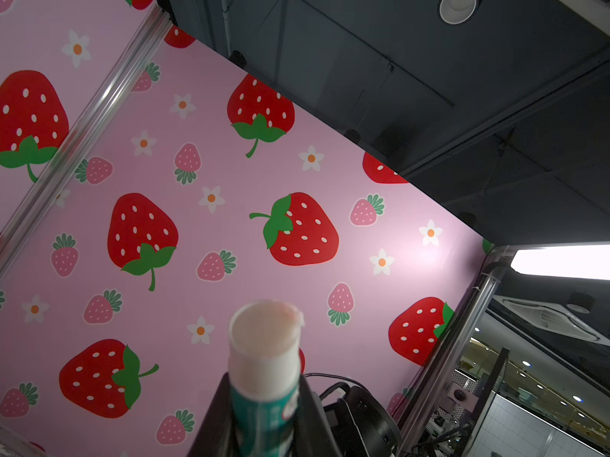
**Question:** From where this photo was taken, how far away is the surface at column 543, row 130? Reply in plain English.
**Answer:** The surface at column 543, row 130 appears at a camera distance of 2241 millimeters.

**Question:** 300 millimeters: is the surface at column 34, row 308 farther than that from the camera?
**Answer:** Yes

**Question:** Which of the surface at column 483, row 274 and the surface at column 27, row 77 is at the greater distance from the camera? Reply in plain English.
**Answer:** Of the two, the surface at column 483, row 274 and the surface at column 27, row 77, the farther is the surface at column 483, row 274.

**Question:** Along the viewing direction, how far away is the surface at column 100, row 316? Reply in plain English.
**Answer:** From the viewpoint of this photo, the surface at column 100, row 316 is 532 millimeters away.

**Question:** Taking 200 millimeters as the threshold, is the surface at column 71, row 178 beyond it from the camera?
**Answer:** Yes

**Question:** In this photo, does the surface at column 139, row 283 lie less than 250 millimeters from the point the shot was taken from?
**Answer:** No

